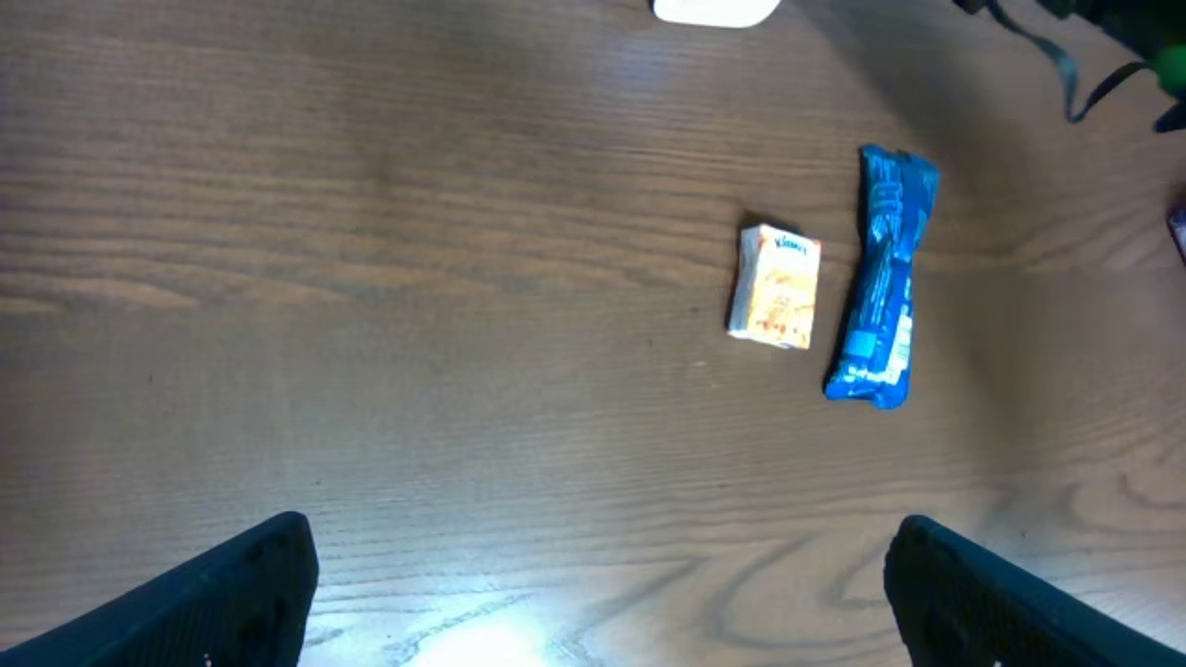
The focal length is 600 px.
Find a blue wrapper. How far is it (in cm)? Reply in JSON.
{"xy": [871, 377], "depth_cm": 42.7}
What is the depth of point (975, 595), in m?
0.075
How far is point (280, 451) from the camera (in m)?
0.324
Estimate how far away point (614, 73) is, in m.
0.401
